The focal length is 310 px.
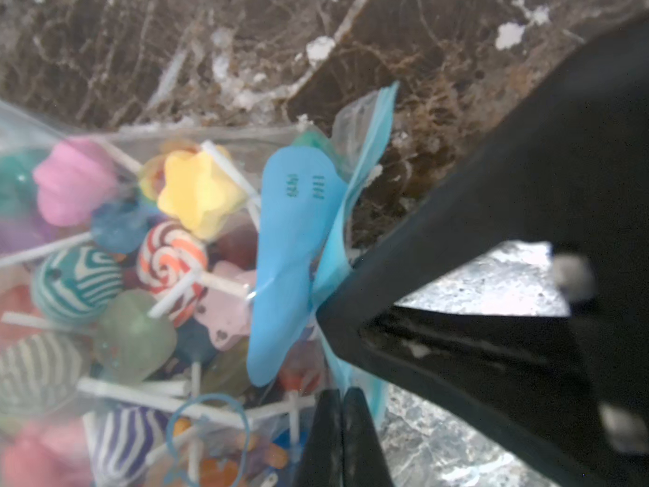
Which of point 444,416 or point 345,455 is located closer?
point 345,455

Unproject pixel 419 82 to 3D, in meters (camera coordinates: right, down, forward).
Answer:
(0.031, -0.050, 0.101)

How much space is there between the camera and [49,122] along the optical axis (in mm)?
102

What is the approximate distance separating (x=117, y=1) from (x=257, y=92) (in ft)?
0.164

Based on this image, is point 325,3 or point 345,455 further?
point 325,3

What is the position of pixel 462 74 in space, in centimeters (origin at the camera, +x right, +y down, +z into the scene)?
(4.6, -5.3, 10.1)

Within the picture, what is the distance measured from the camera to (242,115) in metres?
0.102

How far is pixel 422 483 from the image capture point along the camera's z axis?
11.5 centimetres

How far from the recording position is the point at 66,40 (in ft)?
0.327

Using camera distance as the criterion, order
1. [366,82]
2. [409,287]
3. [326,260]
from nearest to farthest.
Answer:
[409,287]
[326,260]
[366,82]

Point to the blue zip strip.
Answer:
(373, 133)

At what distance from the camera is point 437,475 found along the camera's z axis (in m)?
0.115

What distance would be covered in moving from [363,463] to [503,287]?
7.3 centimetres

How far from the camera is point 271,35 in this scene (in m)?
0.099

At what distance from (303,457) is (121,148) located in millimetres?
100

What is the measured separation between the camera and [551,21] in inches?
3.89

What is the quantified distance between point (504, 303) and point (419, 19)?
94 millimetres

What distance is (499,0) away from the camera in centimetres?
9.8
